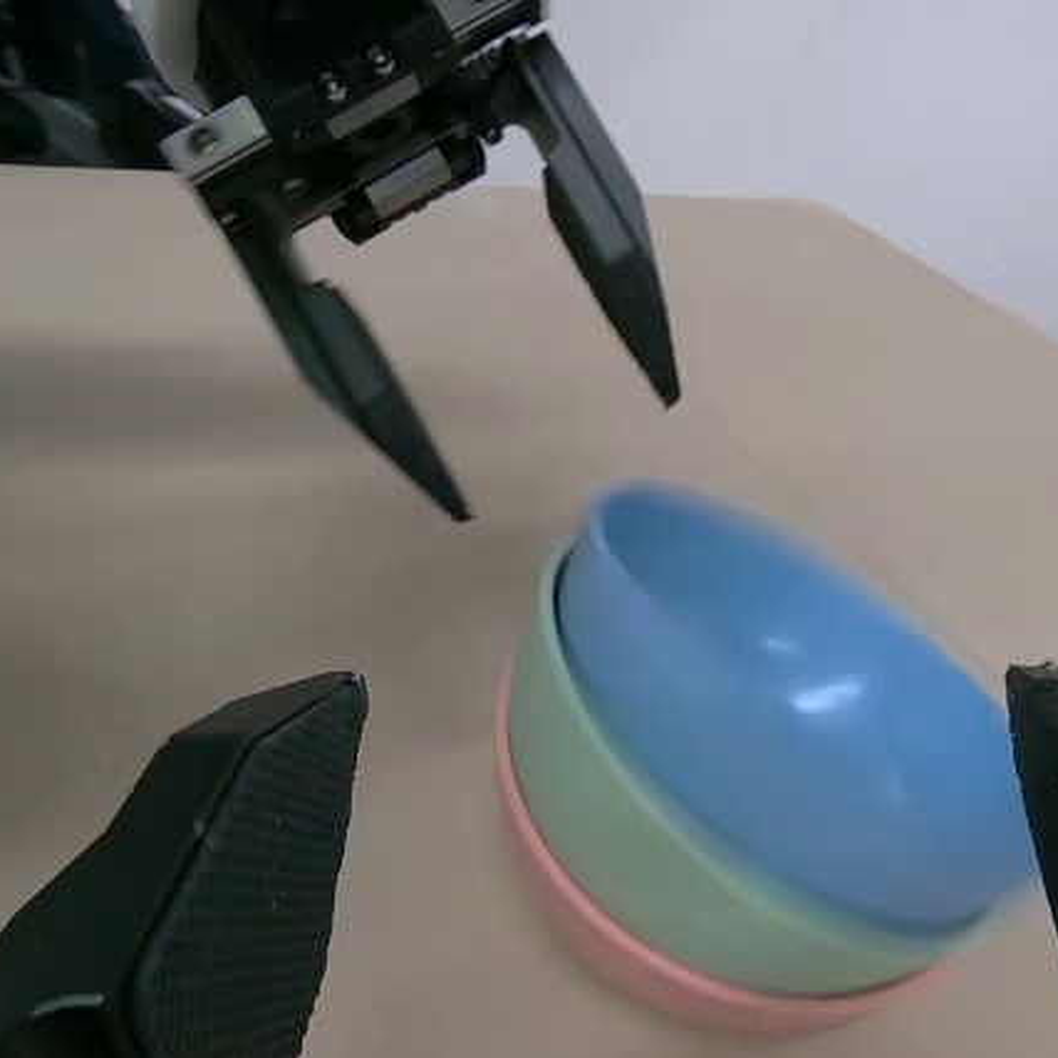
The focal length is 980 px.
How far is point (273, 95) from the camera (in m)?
0.189
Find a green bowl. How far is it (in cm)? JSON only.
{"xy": [620, 818], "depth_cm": 20.2}
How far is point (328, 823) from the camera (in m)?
0.089
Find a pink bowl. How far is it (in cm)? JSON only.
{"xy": [687, 974], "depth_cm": 21.0}
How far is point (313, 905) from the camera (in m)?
0.085
